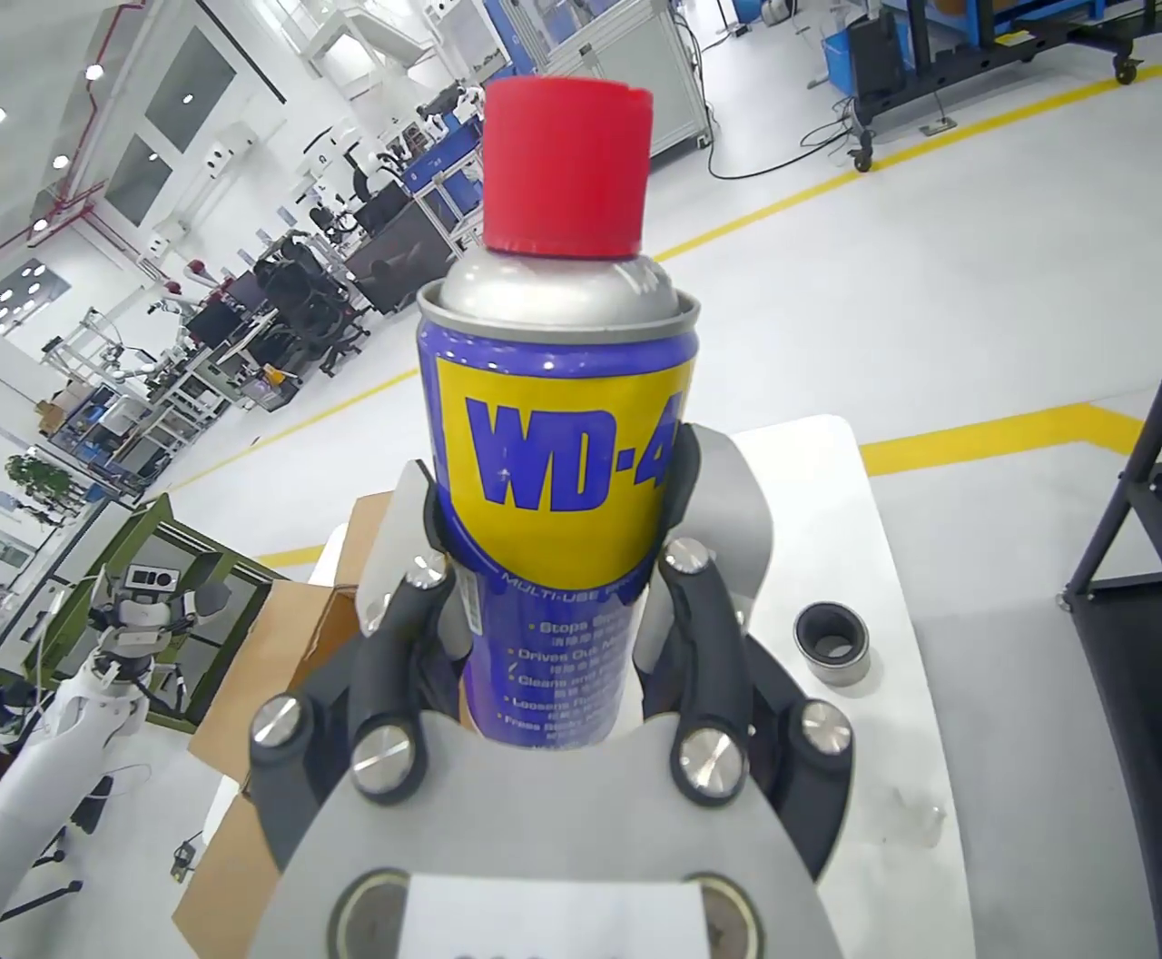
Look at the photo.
What gripper opening do I need for the red cap @ (566,144)?
1. 3 cm 2. 6 cm
1
How far back from the lens is the red cap @ (566,144)?
1. 7 cm 2. 5 cm
1
